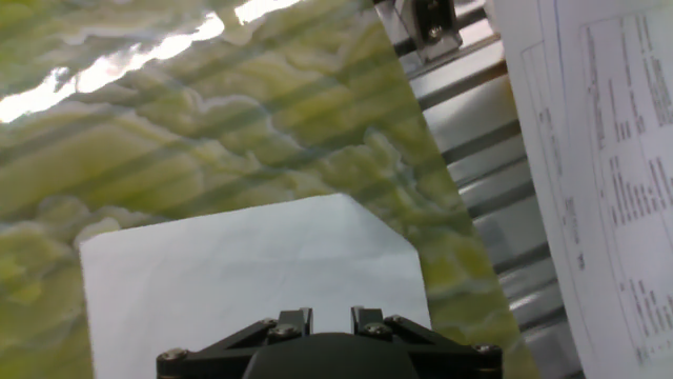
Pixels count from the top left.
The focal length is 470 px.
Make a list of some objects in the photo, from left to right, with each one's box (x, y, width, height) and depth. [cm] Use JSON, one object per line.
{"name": "white paper sheet", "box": [81, 195, 349, 184], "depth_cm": 30.4}
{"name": "metal bracket", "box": [395, 0, 68, 62], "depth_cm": 30.8}
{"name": "white paper sheet", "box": [495, 0, 178, 379], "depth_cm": 28.6}

